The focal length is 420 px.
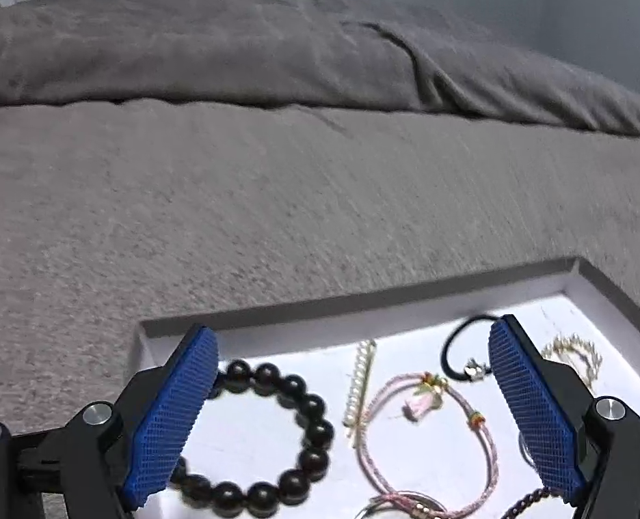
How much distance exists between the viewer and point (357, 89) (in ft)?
1.969

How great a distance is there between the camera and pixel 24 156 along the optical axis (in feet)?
1.335

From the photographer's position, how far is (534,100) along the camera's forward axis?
63.9 centimetres

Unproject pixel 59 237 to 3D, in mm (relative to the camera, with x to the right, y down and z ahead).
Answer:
(-215, -12, 298)

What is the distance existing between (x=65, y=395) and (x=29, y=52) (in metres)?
0.657

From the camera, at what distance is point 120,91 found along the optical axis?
1.834ft

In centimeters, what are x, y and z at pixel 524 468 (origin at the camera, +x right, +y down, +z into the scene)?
(9.9, 10.8, 17.5)

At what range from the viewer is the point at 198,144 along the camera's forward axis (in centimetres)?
46.2

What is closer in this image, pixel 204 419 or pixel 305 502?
pixel 305 502

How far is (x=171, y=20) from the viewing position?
2.218ft

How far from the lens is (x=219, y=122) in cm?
51.6

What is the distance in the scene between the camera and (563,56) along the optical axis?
1.882 m

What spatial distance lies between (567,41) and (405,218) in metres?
2.257

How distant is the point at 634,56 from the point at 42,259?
86.60 inches

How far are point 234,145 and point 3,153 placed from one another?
0.310 metres

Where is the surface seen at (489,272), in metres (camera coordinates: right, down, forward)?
(0.106, 0.010, 0.249)

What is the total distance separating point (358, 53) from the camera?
606 millimetres

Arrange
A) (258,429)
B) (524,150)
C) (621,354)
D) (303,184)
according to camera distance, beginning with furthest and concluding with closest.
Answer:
(524,150)
(303,184)
(621,354)
(258,429)

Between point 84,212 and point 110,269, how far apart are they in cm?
9.1

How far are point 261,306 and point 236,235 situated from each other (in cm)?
12.3

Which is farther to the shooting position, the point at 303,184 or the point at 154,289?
the point at 303,184

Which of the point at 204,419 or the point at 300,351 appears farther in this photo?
the point at 300,351

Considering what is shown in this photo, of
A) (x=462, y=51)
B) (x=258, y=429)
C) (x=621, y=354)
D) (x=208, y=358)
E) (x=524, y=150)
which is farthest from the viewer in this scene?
(x=462, y=51)
